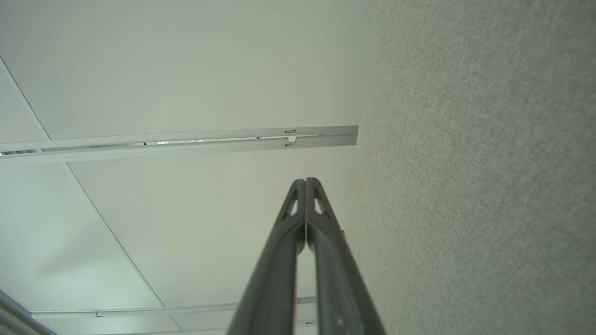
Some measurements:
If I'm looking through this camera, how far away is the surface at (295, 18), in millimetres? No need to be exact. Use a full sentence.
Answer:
Measured from the camera, the surface at (295, 18) is 579mm away.
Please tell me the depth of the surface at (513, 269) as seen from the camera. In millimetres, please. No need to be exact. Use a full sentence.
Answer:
The surface at (513, 269) sits 129mm from the camera.
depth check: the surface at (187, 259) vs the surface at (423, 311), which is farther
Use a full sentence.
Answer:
Comparing how far the surface at (187, 259) and the surface at (423, 311) are from the camera, the farther is the surface at (187, 259).
